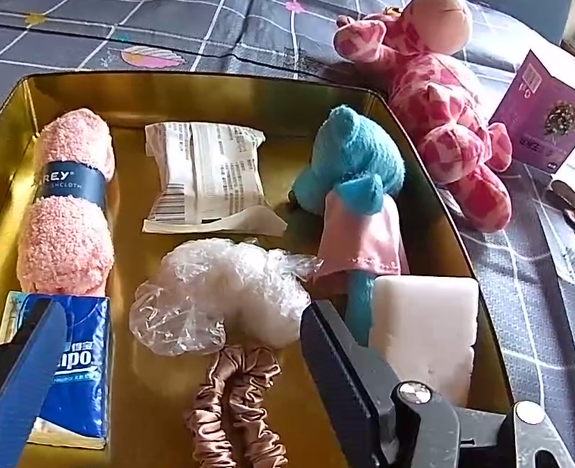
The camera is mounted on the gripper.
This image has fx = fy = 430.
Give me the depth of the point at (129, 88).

0.282 m.

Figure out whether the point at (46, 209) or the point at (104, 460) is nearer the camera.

The point at (104, 460).

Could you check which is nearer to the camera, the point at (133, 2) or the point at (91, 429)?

The point at (91, 429).

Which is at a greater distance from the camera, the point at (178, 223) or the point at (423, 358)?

The point at (178, 223).

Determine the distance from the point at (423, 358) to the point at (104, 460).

0.151 m.

